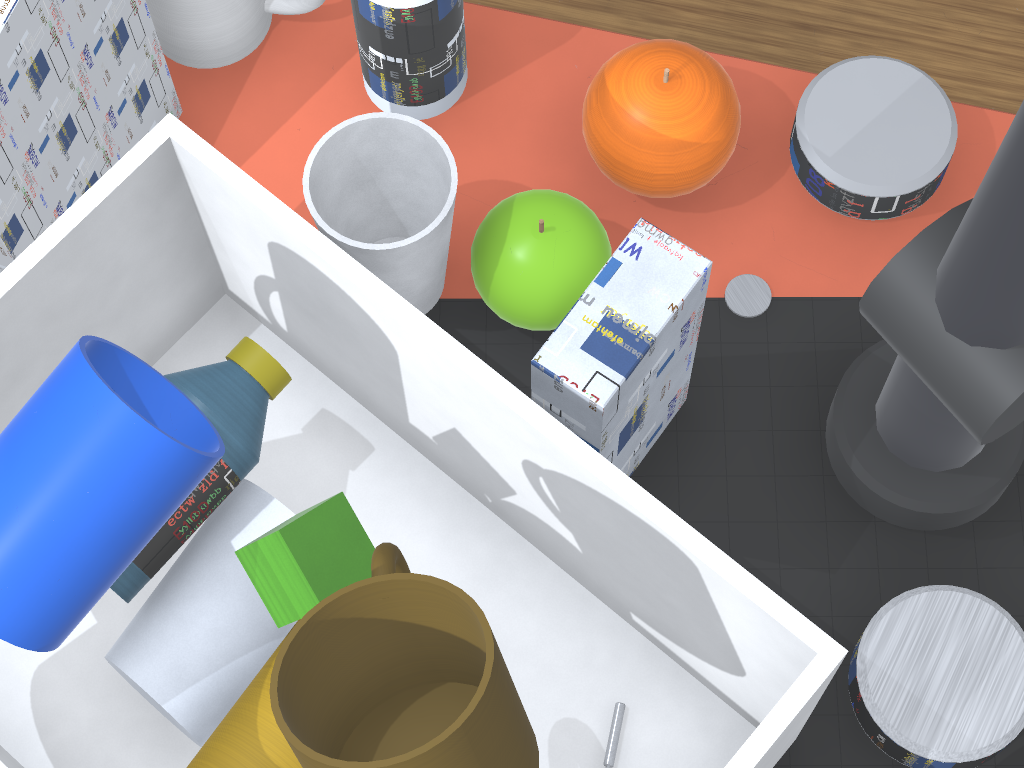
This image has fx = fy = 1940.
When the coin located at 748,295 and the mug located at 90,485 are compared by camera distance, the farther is the coin.
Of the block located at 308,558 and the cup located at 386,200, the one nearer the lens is the block.
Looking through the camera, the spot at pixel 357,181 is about 98 centimetres away.
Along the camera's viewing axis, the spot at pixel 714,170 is 100 centimetres out.
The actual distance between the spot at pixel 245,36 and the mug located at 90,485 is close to 37 centimetres.
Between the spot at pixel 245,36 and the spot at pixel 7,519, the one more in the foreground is the spot at pixel 7,519.
